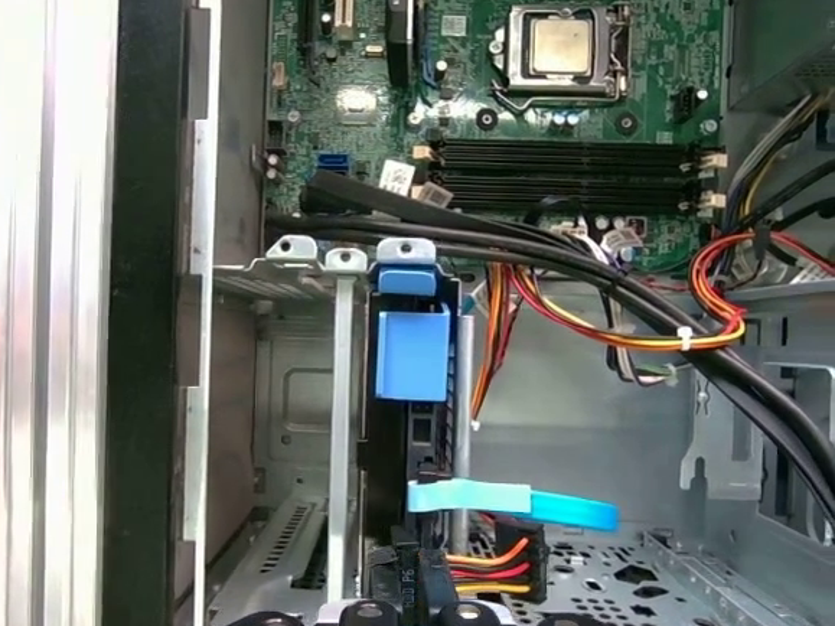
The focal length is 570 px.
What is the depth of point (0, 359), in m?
0.337
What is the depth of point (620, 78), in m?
0.303
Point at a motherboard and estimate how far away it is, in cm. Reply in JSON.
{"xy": [515, 100], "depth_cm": 30.8}
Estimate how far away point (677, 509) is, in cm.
32.2
